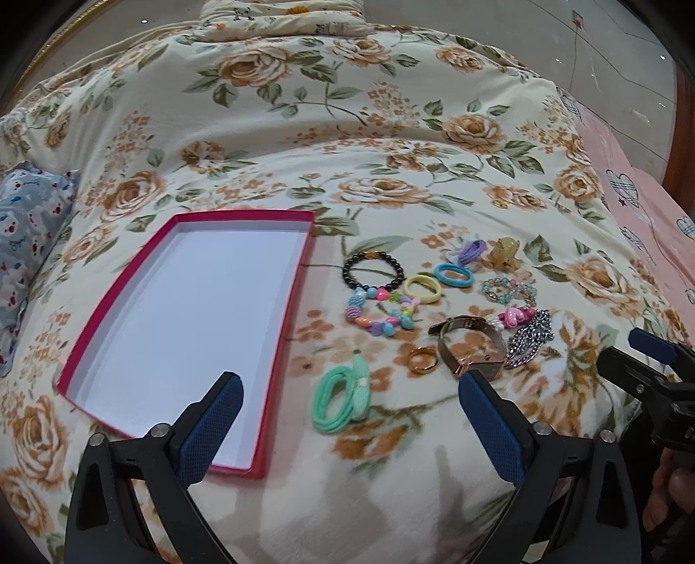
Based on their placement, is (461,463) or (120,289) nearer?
(461,463)

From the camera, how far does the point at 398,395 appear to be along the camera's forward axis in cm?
17.2

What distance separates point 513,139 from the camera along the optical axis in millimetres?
547

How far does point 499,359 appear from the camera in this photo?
18.5cm

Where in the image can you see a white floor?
[492, 40]

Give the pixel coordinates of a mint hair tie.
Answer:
[341,397]

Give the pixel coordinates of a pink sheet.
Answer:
(643, 217)

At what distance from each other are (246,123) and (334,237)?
39.8cm

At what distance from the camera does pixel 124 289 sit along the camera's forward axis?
226 mm

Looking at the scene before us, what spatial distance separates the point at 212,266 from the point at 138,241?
8.81 inches

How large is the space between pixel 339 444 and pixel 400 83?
2.398ft

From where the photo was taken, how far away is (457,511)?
0.110 metres

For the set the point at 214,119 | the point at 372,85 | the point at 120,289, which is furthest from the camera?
the point at 372,85

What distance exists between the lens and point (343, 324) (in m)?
0.223

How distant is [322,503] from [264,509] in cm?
3.5

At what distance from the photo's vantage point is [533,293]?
0.809ft

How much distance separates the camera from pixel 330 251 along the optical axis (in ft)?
1.008

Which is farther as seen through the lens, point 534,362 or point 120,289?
point 120,289

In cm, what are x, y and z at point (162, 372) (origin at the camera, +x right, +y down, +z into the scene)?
(-16.1, 6.5, 18.1)

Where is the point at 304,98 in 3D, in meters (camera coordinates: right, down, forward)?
(-0.106, -0.451, 0.482)
